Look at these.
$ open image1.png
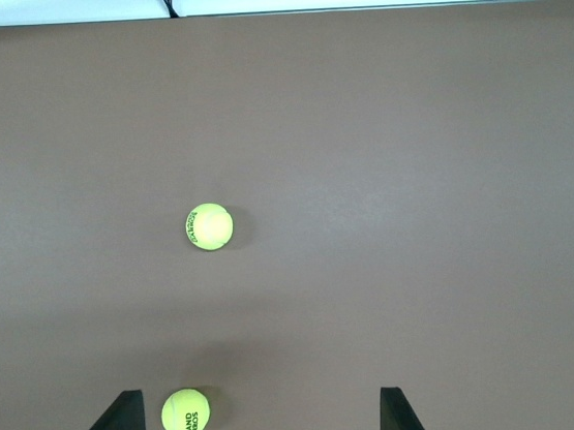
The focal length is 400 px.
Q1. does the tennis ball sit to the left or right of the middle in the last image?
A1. left

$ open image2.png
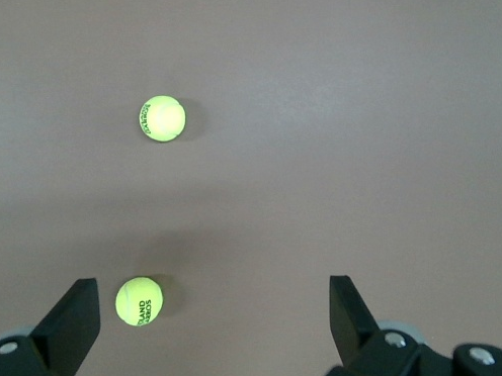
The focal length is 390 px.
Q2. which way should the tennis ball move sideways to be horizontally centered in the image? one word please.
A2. right

